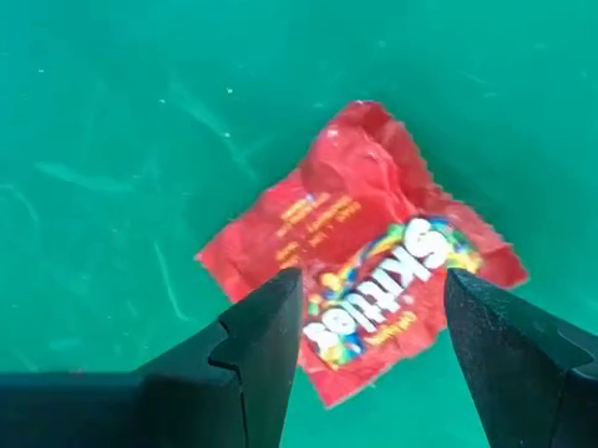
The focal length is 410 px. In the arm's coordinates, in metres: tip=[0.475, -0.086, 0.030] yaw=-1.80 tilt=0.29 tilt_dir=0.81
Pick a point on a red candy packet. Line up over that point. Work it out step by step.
Red candy packet: at (356, 219)
Where the gripper would land: (393, 269)
Error right in the image ≈ -0.012 m
Error up in the image ≈ 0.016 m
Image right, in the arm's axes = (cos(yaw), sin(yaw)) = (cos(-1.80), sin(-1.80)) = (-0.227, -0.974)
Image up, in the arm's axes = (-sin(yaw), cos(yaw)) = (0.974, -0.227)
Move = error right · image right + error up · image up = -0.012 · (-0.227, -0.974) + 0.016 · (0.974, -0.227) = (0.018, 0.008) m
Target = tip + move = (0.475, -0.086) + (0.018, 0.008) = (0.493, -0.078) m
Length of the move = √(0.018² + 0.008²) = 0.01970 m
Already lined up (within 0.02 m)? 0.01970 < 0.02, so yes
